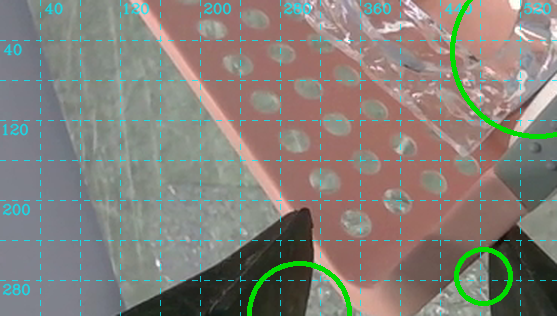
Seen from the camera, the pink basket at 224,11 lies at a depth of 21.0 cm.
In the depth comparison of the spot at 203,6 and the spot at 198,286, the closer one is the spot at 198,286.
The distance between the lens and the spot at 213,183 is 38.6 cm.
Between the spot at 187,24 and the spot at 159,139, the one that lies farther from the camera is the spot at 159,139.
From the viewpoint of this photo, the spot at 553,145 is 10.4 cm away.
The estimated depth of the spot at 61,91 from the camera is 52.8 cm.
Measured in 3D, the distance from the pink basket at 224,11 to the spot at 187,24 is 1.3 cm.
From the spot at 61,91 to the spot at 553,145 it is 47.2 cm.
